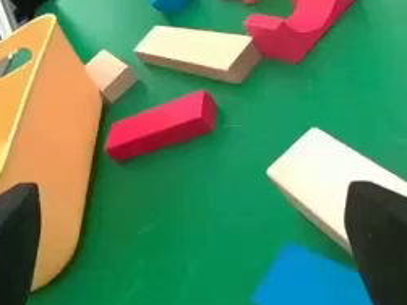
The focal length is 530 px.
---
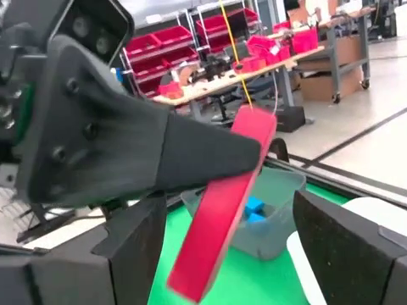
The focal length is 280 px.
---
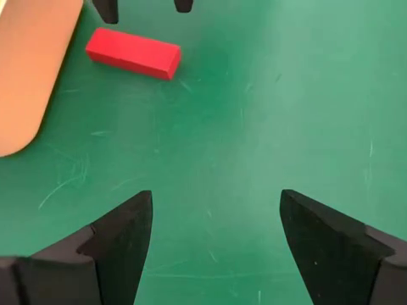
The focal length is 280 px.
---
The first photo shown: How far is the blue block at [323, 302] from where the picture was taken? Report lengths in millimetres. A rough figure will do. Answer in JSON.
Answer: {"answer_mm": 199}
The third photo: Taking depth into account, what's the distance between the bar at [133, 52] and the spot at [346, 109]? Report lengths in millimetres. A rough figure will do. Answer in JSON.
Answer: {"answer_mm": 167}
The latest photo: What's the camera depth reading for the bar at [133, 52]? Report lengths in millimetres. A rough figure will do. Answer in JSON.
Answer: {"answer_mm": 217}
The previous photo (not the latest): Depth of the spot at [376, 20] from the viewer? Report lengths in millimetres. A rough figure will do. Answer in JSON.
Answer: {"answer_mm": 4838}
